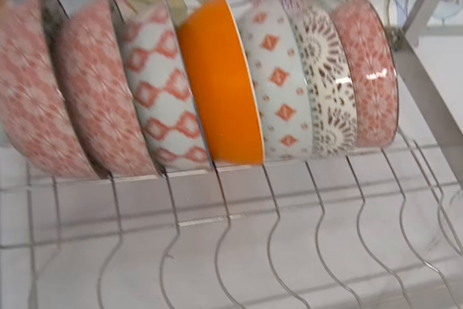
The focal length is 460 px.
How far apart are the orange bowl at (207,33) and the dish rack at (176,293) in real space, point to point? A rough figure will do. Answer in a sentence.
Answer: They're about 17 centimetres apart.
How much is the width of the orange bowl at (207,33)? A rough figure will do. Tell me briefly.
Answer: Close to 4 centimetres.
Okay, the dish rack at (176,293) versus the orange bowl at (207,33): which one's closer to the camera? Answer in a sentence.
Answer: The orange bowl is nearer.
